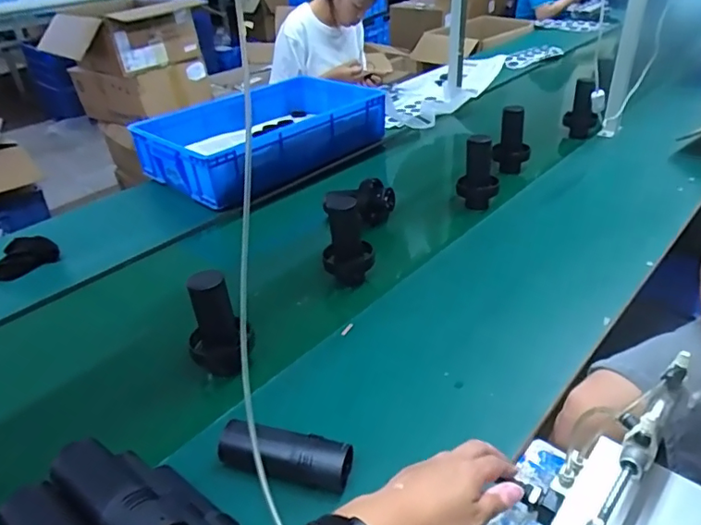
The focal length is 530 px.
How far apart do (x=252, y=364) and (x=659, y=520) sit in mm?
645

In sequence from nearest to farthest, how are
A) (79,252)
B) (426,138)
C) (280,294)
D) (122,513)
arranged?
(122,513), (280,294), (79,252), (426,138)

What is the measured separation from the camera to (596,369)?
0.736 meters

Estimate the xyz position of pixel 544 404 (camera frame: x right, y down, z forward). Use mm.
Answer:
(283, 207, 778)

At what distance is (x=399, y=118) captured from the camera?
5.734ft

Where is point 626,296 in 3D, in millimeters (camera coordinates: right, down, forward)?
(492, 60, 950)

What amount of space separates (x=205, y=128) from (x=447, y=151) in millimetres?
866

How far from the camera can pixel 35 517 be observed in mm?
484

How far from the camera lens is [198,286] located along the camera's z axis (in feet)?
2.467

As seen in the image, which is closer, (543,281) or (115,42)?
(543,281)

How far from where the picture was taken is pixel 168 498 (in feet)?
1.716

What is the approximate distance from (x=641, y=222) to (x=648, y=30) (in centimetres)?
72.0

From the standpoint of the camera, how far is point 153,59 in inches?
94.27

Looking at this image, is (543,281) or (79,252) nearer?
(543,281)

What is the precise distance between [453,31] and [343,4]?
1.284 feet

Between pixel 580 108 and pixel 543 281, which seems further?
pixel 580 108

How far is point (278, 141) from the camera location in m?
1.362

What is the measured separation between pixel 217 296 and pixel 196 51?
2.102 metres

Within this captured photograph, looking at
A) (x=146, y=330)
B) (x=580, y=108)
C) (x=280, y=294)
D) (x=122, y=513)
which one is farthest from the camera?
(x=580, y=108)

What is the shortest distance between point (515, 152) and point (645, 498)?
1.033 m

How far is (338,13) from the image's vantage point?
71.90 inches

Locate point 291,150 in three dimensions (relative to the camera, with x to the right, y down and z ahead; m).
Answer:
(-0.154, -0.295, 1.398)

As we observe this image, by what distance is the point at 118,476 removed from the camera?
0.514 meters
